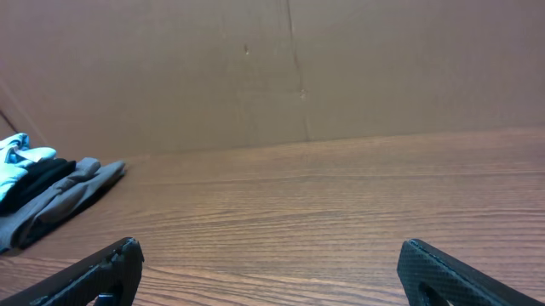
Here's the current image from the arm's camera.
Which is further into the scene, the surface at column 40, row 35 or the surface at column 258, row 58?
The surface at column 40, row 35

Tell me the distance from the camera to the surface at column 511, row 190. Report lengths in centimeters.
36.9 cm

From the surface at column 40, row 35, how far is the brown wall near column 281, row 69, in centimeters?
60.4 cm

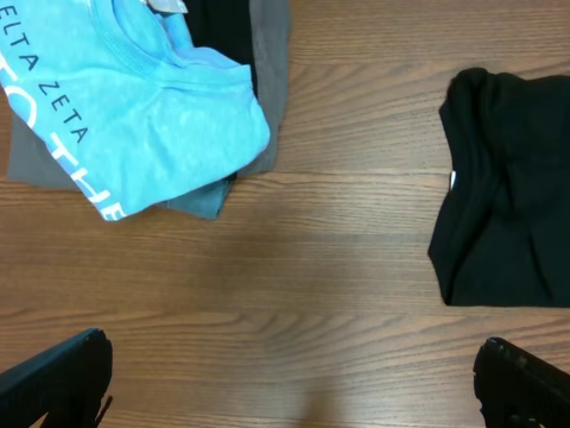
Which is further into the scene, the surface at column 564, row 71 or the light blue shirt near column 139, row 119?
The surface at column 564, row 71

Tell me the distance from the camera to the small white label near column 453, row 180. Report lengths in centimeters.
42.1 cm

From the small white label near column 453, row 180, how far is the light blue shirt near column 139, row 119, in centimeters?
32.5 cm

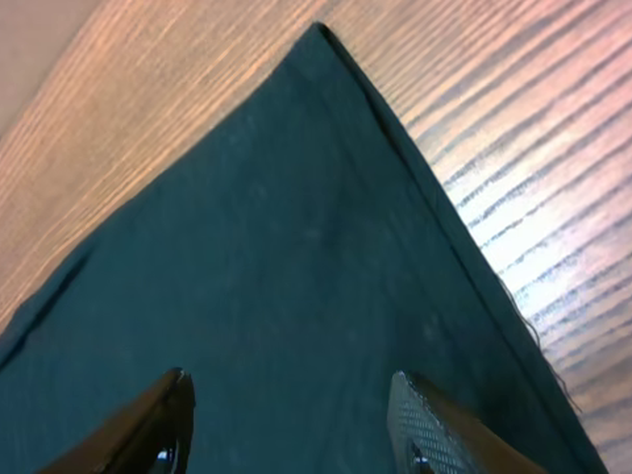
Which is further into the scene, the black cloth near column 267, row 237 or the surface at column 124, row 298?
The surface at column 124, row 298

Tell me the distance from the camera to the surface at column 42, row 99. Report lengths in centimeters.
34.2 cm

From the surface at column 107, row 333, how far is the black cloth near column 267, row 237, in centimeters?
13.2 cm

